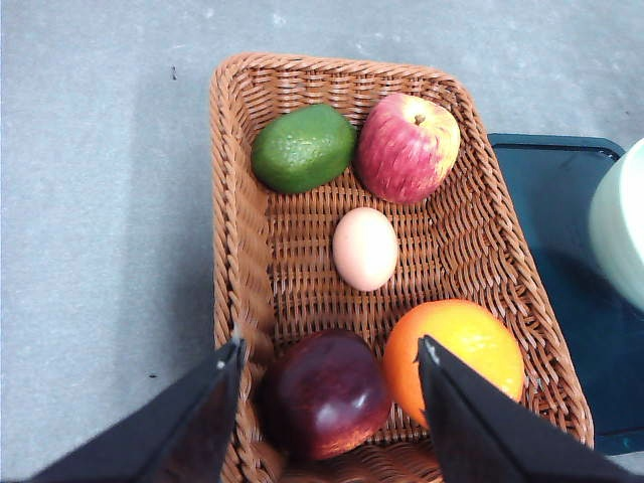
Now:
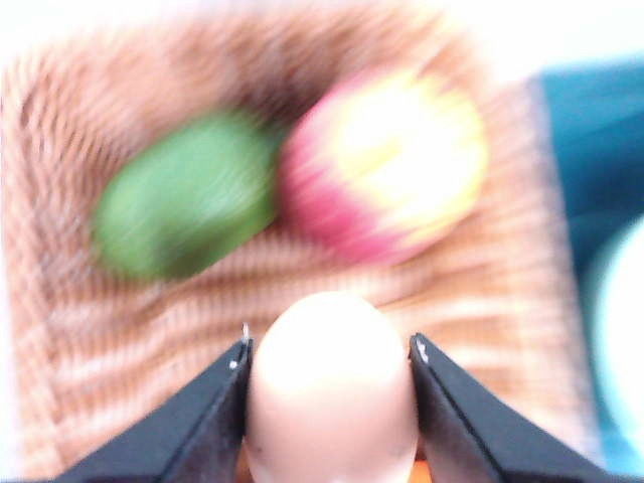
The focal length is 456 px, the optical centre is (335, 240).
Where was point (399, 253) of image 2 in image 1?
[424, 177]
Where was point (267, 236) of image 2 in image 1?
[333, 189]
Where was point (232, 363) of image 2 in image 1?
on the gripper
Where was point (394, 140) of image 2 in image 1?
[425, 113]
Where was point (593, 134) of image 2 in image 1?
[525, 169]
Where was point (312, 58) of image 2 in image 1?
[374, 88]
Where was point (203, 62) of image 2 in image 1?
[318, 81]
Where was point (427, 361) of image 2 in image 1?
on the gripper
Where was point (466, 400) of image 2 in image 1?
on the gripper
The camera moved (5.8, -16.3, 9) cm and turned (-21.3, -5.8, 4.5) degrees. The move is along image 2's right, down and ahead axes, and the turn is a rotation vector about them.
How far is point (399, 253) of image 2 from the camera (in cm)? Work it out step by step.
In image 1: (424, 177)
Lens distortion: small
With the camera's turn undone = (424, 177) rotated by (21.3, 5.8, -4.5) degrees = (476, -30)
Shift in y = -30 - 253 = -283 px
Pixels from centre = -30 - 240 = -270 px
Depth = (focal length × move down - pixels from centre × move ahead) / shift = (456 × (-16.3) - (-270) × 9) / (-283) = (-7432.8 - (-2430)) / (-283) = -5002.8 / (-283) = 17.7 cm
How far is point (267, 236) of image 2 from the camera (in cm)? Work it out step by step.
In image 1: (333, 189)
Lens distortion: small
With the camera's turn undone = (333, 189) rotated by (21.3, 5.8, -4.5) degrees = (371, -1)
Shift in y = -1 - 236 = -237 px
Pixels from centre = -1 - 240 = -241 px
Depth = (focal length × move down - pixels from centre × move ahead) / shift = (456 × (-16.3) - (-241) × 9) / (-237) = (-7432.8 - (-2169)) / (-237) = -5263.8 / (-237) = 22.2 cm
